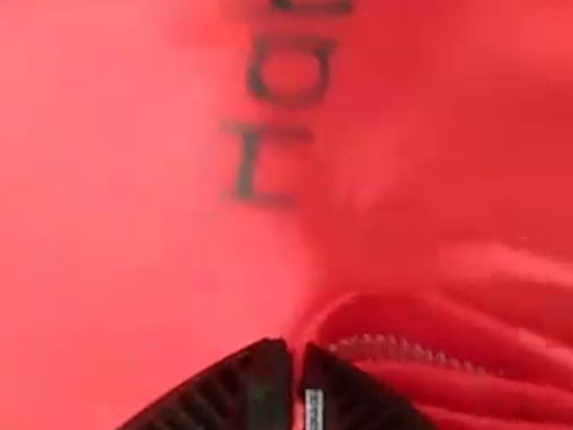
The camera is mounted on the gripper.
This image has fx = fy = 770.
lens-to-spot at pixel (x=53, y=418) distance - 152 millimeters
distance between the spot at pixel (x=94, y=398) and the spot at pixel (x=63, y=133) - 52 millimeters
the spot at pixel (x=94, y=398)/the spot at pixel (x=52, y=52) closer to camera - the spot at pixel (x=52, y=52)
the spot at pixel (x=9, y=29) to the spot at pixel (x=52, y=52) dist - 7 millimeters
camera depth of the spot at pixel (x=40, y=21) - 128 millimeters
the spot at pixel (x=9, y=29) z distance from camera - 129 millimeters
